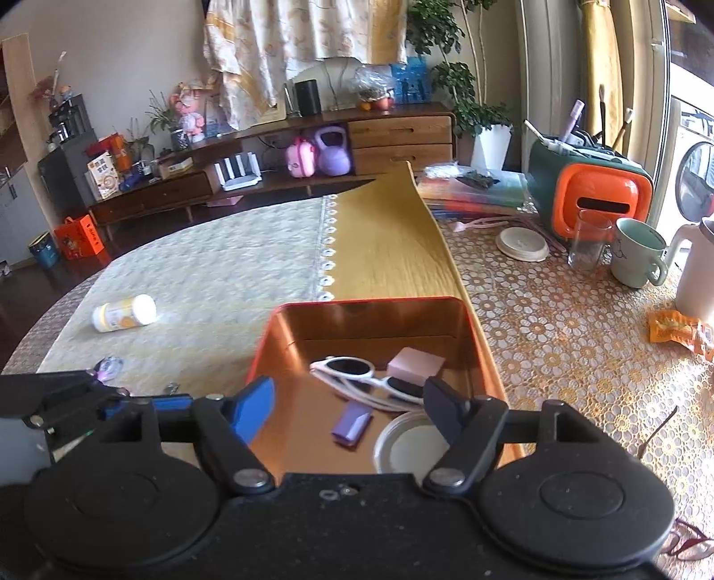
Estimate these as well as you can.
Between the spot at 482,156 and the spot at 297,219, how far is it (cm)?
125.3cm

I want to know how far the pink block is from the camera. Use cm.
28.9cm

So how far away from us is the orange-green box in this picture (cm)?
36.5cm

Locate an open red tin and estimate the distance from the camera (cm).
371,308, 31.2cm

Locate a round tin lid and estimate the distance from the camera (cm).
411,446, 22.8cm

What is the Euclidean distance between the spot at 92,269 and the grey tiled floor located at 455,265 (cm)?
I can't find the grey tiled floor in this picture.

